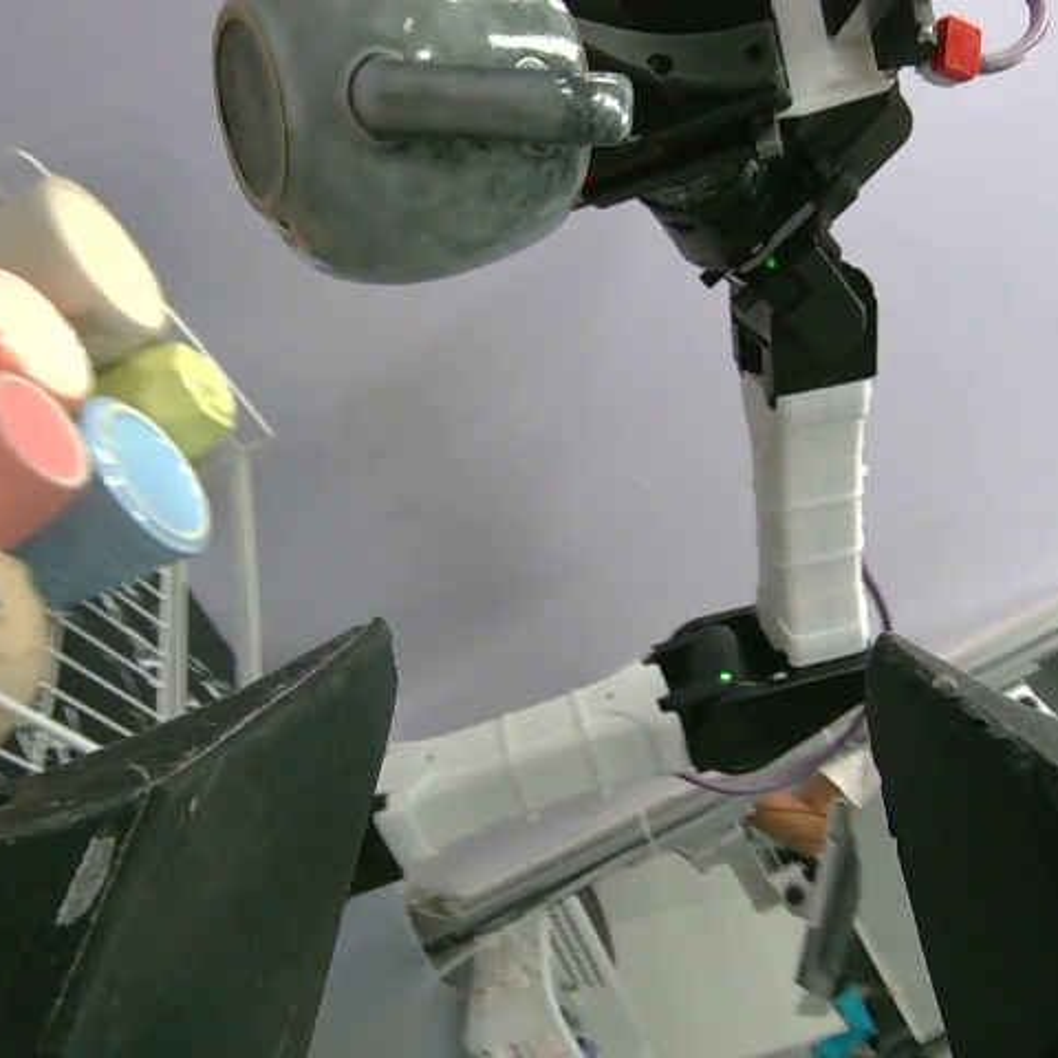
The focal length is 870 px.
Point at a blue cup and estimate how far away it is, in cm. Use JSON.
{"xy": [137, 519], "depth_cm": 46.2}
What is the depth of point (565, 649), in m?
0.840
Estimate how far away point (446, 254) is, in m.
0.240
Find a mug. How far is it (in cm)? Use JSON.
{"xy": [413, 137], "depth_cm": 21.2}
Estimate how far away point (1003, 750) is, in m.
0.091
